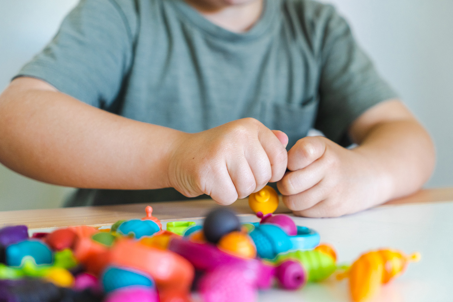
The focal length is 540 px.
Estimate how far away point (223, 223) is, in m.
0.345
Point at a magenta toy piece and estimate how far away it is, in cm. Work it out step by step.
Pixel: (249, 265)
Edge pixels: (168, 246), (304, 282)
Size in the image = √((304 - 168)² + (282 - 246)²) = 141 px
Physical size ≈ 8.4 cm
Depth = focal length · physical size / size in the image = 540 · 8.4 / 141 = 32.2 cm
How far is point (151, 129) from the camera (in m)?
0.551
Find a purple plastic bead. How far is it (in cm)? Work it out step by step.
Pixel: (291, 274)
Edge pixels: (279, 264), (303, 285)
Size in the image = √((303 - 279)² + (285 - 264)²) = 32 px
Physical size ≈ 1.9 cm
Depth = focal length · physical size / size in the image = 540 · 1.9 / 32 = 32.1 cm
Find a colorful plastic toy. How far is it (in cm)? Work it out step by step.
Pixel: (375, 271)
Edge pixels: (349, 286), (418, 253)
Size in the image = √((418 - 349)² + (286 - 253)²) = 76 px
Physical size ≈ 4.8 cm
Depth = focal length · physical size / size in the image = 540 · 4.8 / 76 = 34.1 cm
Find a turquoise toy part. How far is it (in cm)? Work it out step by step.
Pixel: (281, 240)
Edge pixels: (252, 239), (319, 239)
Size in the image = 319 - 252 = 67 px
Physical size ≈ 4.6 cm
Depth = focal length · physical size / size in the image = 540 · 4.6 / 67 = 37.1 cm
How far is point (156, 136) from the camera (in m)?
0.542
